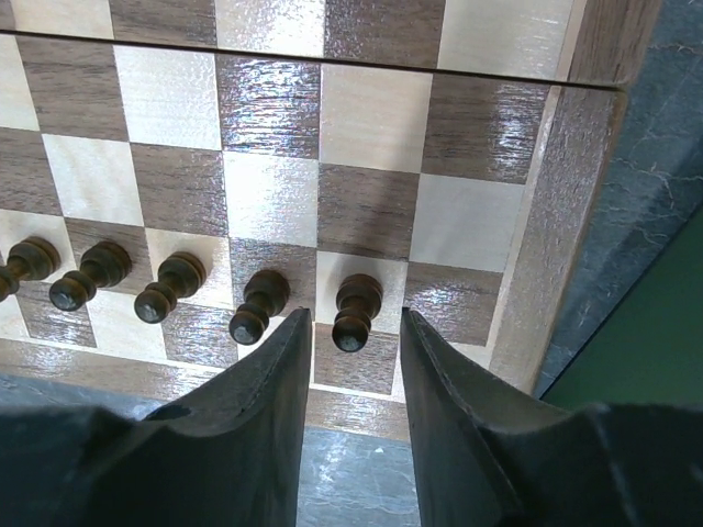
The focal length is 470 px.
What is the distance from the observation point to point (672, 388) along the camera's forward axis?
0.133 metres

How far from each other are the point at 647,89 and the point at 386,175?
8.5 centimetres

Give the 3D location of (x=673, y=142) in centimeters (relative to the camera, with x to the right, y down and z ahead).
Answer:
(10.3, -3.9, 14.8)

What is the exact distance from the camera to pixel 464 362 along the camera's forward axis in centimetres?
9.9

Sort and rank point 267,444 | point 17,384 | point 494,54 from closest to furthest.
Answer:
point 267,444 → point 494,54 → point 17,384

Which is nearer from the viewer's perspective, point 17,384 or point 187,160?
point 187,160

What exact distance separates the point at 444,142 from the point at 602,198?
6.6 centimetres

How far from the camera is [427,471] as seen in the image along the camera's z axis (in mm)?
93

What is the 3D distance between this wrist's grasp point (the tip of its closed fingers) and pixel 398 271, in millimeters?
22

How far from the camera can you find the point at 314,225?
0.153m

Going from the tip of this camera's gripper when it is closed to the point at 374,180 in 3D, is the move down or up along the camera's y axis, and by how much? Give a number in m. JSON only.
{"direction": "up", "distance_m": 0.043}

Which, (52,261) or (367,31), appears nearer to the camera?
(367,31)

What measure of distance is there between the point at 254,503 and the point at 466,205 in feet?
0.334

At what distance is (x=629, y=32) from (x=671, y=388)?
0.098 metres

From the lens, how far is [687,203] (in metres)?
0.156

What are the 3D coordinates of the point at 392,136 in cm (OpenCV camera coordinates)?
(1.2, -3.7, 13.6)

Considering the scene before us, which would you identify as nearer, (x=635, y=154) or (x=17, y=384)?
(x=635, y=154)

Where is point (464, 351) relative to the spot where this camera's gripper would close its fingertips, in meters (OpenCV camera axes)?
(0.039, 0.014, 0.019)

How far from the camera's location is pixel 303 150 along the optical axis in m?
0.142

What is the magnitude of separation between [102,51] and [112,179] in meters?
0.040

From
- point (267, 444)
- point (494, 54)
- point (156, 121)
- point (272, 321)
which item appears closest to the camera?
point (267, 444)

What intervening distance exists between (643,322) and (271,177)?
13.2cm

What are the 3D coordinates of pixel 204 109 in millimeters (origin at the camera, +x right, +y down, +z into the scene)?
(-44, -46, 141)

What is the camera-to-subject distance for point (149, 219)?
162mm

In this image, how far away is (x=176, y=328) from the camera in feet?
0.606

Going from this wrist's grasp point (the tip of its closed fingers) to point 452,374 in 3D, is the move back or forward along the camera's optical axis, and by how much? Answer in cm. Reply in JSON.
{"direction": "back", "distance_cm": 5.7}

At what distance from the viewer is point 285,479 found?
0.321ft
